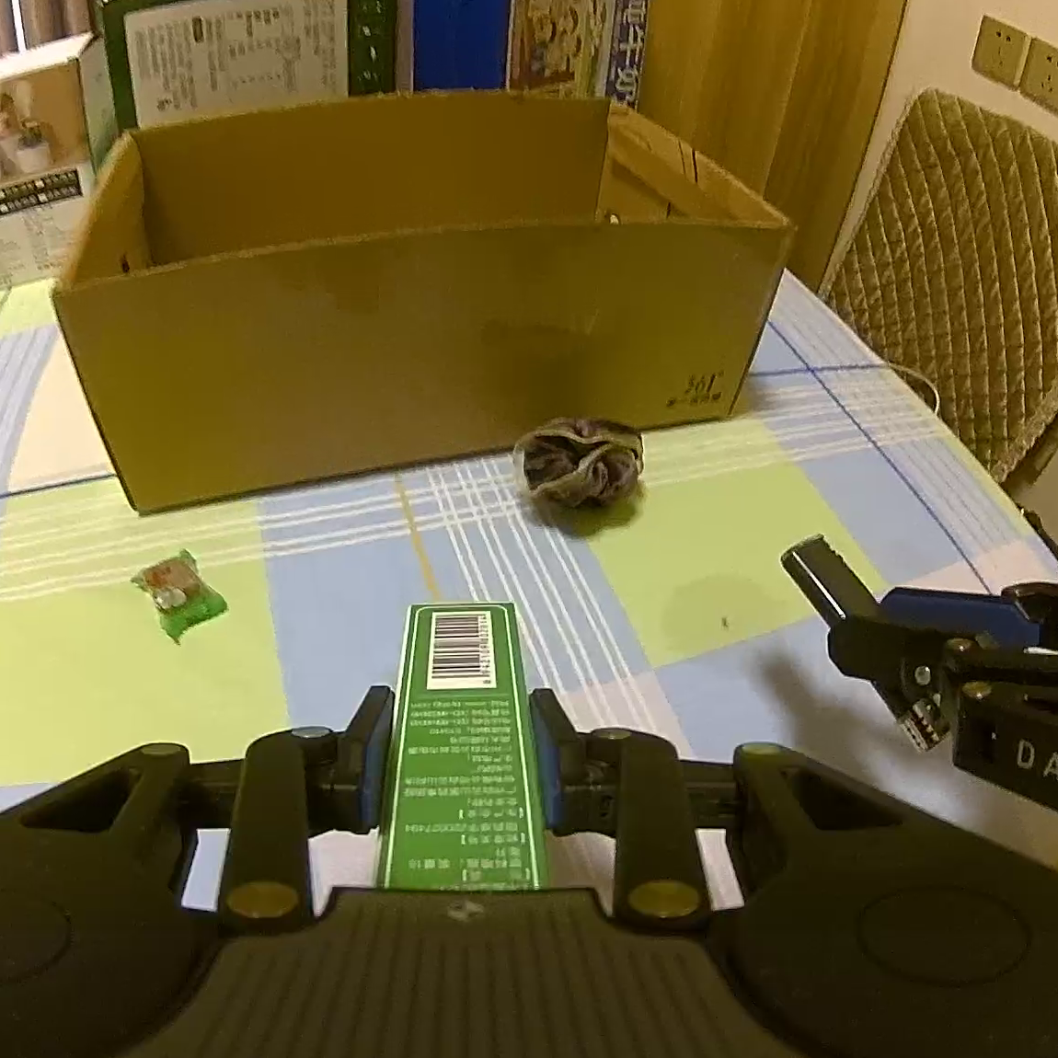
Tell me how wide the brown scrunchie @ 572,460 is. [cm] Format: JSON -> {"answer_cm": 4.0}
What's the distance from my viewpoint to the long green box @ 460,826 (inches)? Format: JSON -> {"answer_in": 4.2}
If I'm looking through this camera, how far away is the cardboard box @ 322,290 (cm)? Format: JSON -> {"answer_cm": 25.0}
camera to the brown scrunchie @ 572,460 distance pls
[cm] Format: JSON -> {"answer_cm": 30.9}
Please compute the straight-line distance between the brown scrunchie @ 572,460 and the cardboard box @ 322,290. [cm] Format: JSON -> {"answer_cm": 13.4}
